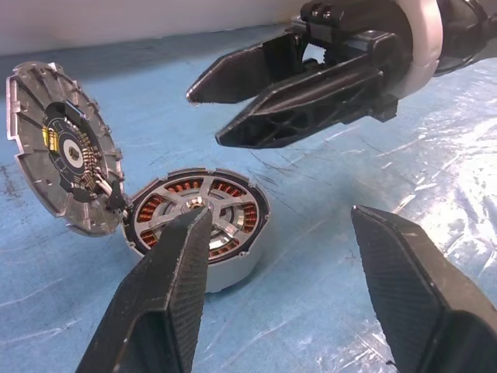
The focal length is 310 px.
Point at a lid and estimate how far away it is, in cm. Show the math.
Position in the image: (67, 157)
Edges: (22, 64), (107, 234)
Apparent size = sqrt((107 - 22)^2 + (234 - 64)^2) = 190 px
Physical size ≈ 8.6 cm
Distance = focal length * physical size / apparent size = 310 * 8.6 / 190 = 14.0 cm
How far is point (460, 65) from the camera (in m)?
0.17
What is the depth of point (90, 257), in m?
0.20
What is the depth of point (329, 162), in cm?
29.6
